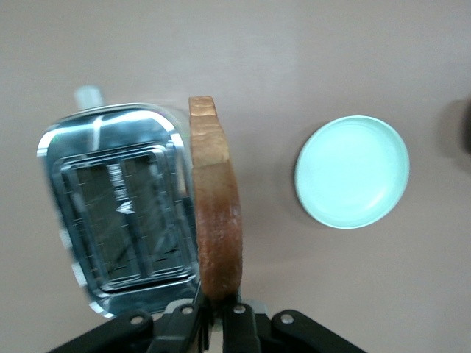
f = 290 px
Query: If I pad the canvas so the pale green plate at (352, 170) ends up centred, which side needs no padding, left or right?
Result: Left
Query: Viewed in portrait after an anticlockwise quarter-turn, does the silver toaster lie toward the top or bottom?
Result: Bottom
